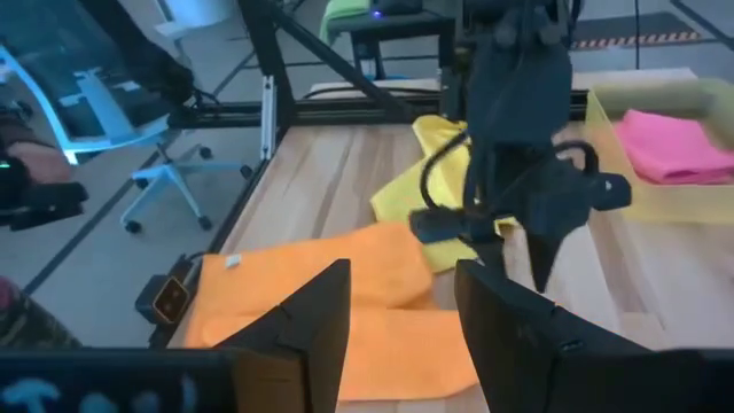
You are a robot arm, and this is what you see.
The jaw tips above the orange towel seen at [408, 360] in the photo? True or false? True
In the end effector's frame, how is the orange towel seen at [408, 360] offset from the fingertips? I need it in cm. Right by 2.9 centimetres / down by 21.3 centimetres / forward by 19.4 centimetres
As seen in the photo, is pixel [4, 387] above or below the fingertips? Below
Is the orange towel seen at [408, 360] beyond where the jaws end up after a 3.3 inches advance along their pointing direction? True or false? True
